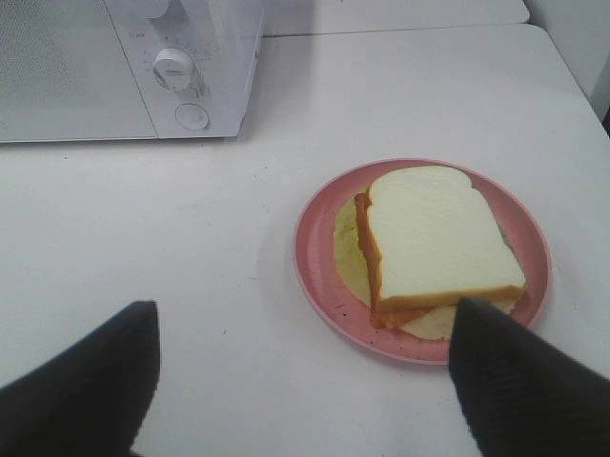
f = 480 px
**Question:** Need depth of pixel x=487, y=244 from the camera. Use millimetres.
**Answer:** 370

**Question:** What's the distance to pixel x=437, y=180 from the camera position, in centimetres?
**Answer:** 41.7

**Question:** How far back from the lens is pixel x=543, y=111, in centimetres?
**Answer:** 54.7

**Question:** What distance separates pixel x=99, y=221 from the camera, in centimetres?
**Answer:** 48.4

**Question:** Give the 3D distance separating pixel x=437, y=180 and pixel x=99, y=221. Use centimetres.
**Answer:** 33.3

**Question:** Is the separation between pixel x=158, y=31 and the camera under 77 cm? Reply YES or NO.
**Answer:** YES

